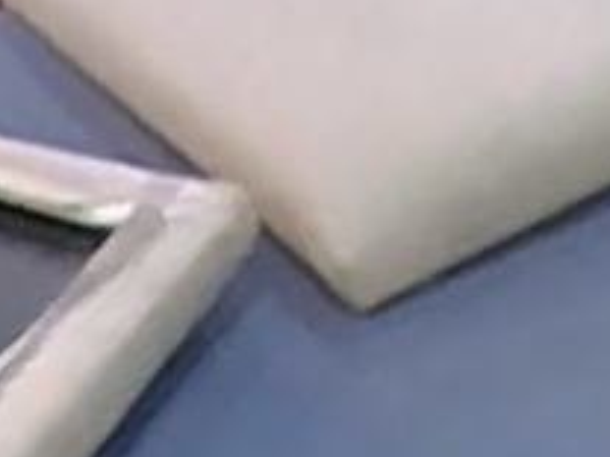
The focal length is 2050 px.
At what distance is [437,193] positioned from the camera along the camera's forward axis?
3.719 feet

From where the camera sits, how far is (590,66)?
1203mm

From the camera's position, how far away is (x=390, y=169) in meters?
1.139

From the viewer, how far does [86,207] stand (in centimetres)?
107.4

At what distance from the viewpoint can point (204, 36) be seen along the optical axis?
3.886ft

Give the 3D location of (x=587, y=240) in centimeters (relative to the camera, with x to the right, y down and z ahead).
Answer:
(15.4, 0.6, 113.7)

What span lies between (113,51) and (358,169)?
15.4cm

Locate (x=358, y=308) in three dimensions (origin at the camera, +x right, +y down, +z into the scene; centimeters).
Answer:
(2.8, 4.2, 108.9)

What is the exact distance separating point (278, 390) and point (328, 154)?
0.154m

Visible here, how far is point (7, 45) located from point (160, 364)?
0.357 m

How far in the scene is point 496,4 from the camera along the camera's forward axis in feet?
4.075

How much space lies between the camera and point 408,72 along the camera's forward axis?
1.199 m

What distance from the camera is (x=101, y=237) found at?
105.5 centimetres

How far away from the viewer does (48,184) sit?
111.0cm

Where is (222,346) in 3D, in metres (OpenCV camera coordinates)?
(-0.043, 0.061, 1.057)
